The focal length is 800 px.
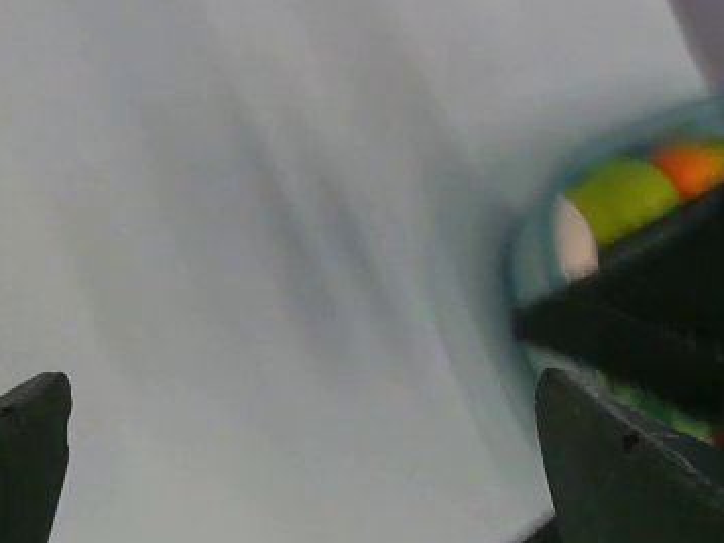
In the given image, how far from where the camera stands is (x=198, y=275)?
16.17 inches

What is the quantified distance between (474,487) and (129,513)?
0.208 m

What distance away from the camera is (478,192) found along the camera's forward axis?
1.713ft

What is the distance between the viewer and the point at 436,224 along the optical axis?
49.9 centimetres

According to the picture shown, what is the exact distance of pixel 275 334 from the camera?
42.4 cm

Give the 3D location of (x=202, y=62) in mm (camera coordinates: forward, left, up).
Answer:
(437, 89, 116)

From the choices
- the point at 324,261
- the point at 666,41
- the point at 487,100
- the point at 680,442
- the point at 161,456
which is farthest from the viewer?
the point at 666,41

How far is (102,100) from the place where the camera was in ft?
1.325

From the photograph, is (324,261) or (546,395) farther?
(324,261)

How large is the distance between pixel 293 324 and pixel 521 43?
0.275 m

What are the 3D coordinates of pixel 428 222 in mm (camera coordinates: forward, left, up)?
(496, -39, 31)

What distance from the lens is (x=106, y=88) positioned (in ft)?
1.333

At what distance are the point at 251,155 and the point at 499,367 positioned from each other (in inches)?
7.96

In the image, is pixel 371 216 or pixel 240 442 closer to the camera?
pixel 240 442

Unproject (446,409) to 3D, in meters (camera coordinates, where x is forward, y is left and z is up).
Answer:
(0.478, -0.049, -0.081)

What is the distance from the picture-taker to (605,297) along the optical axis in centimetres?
26.0

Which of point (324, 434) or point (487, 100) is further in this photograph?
point (487, 100)

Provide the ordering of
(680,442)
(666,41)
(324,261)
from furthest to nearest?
(666,41) > (324,261) > (680,442)

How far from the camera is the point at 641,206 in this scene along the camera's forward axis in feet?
1.684

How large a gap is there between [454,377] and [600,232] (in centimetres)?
12.6

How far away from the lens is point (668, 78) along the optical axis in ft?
2.120

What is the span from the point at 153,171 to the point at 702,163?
1.130 ft

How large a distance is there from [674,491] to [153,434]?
1.057 ft
